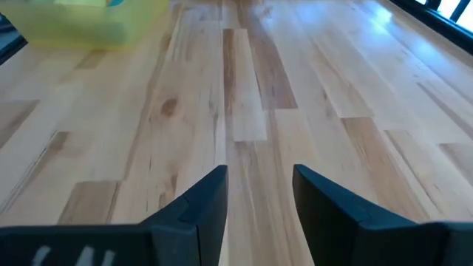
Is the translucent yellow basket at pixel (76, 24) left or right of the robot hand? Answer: left
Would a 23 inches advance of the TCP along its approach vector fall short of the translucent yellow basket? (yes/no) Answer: no
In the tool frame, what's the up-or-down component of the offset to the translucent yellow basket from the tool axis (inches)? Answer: up: 3.3 inches
